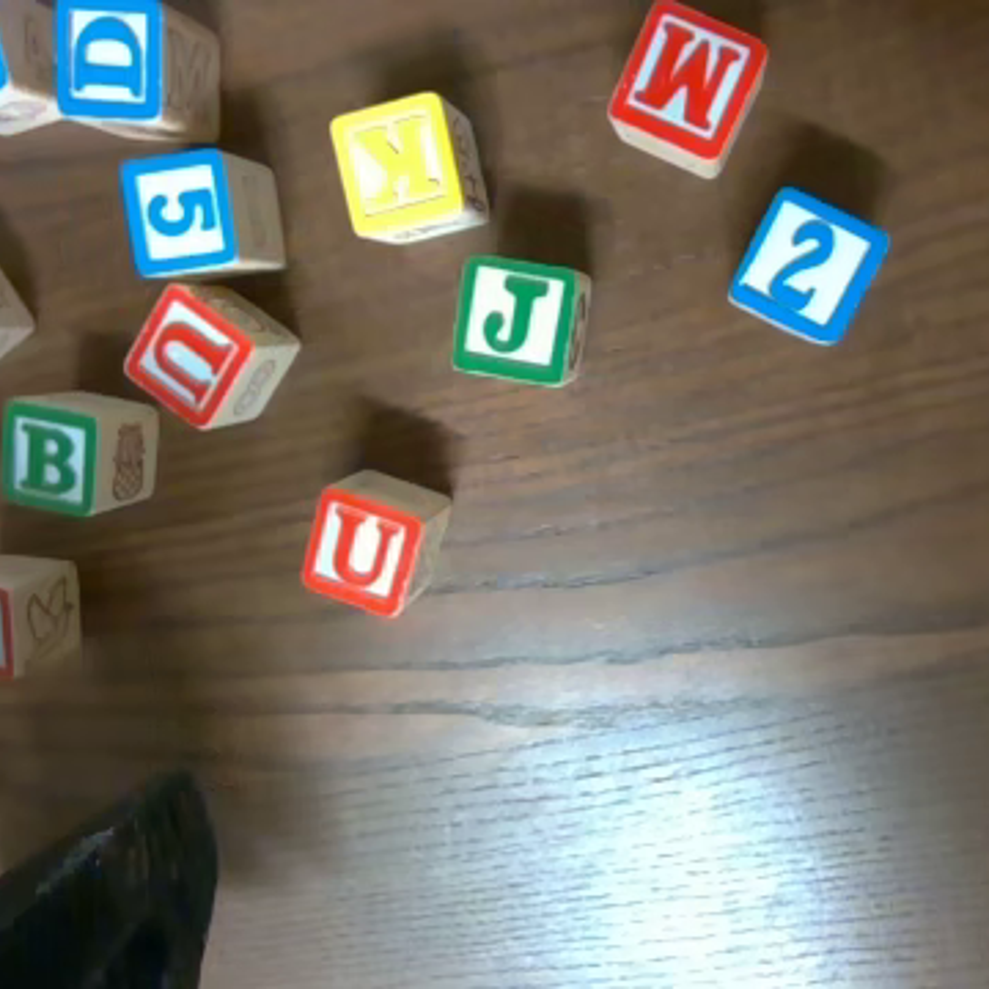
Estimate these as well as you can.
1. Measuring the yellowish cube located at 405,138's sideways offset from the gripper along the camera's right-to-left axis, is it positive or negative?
positive
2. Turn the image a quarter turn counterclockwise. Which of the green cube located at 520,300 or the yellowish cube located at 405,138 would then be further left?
the yellowish cube
